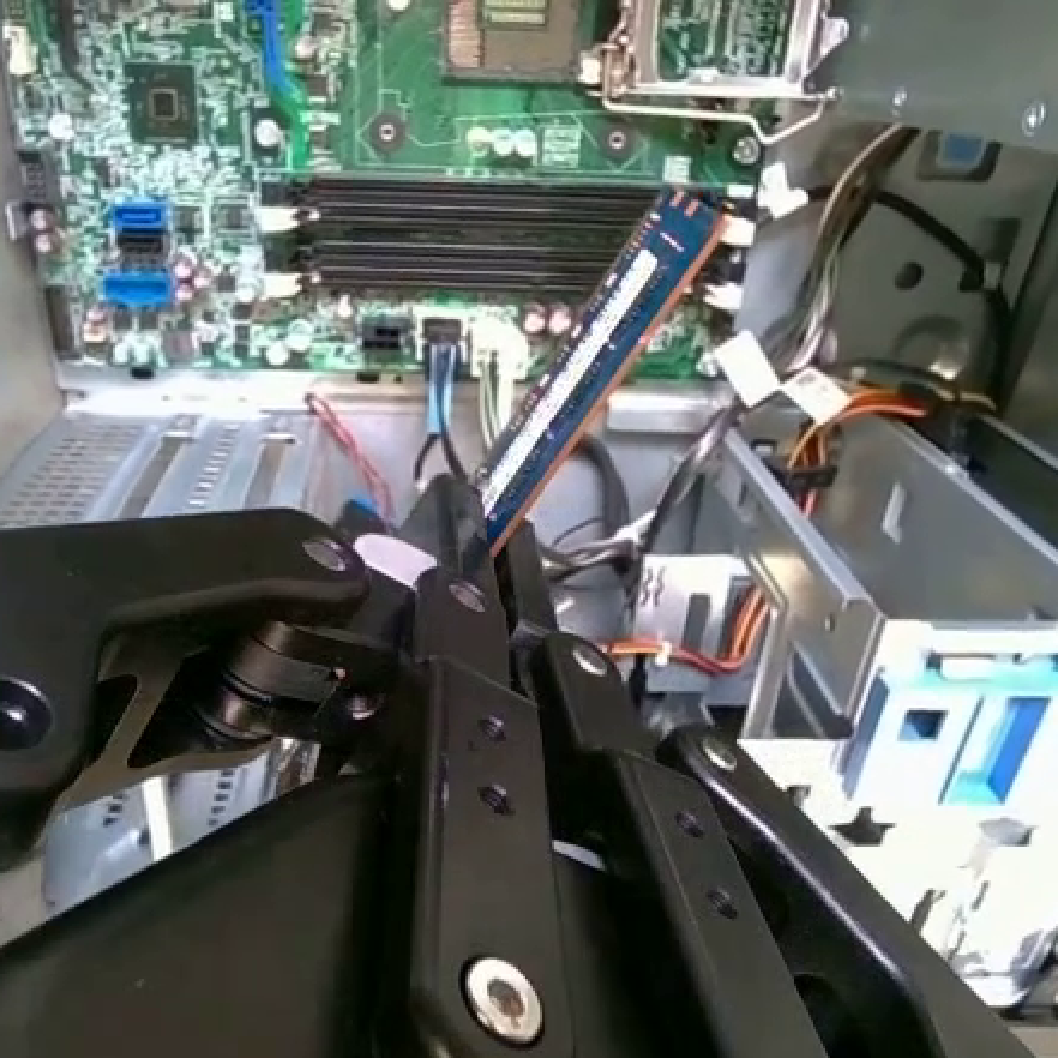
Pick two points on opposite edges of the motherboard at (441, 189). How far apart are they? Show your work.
Physical span ≈ 23.9 cm
Endpoints: (25, 189), (752, 189)
Apparent span = 752 - 25 = 727 px
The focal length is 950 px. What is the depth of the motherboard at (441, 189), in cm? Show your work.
Distance from the camera = focal length × physical span / apparent span = 950 × 23.9 / 727 = 31.2 cm
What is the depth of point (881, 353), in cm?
35.4
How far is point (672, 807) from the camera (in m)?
0.094
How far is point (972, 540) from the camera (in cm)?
27.2
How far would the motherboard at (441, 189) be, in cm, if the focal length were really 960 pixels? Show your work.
Distance from the camera = focal length × physical span / apparent span = 960 × 23.9 / 727 = 31.6 cm
